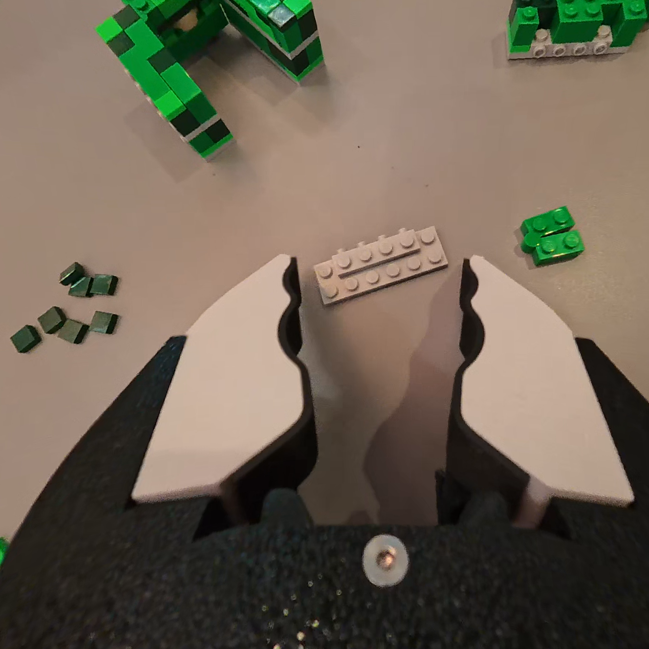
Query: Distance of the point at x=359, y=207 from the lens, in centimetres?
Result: Maybe 15.3 cm.
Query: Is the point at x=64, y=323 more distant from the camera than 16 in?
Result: No.
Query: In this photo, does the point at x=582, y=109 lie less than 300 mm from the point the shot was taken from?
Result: Yes.
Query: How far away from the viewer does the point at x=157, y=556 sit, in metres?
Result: I'd say 0.061 m.
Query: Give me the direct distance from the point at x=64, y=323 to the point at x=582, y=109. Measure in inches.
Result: Around 8.7 in, point to point.
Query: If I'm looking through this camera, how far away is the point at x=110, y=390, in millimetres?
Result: 164 mm.
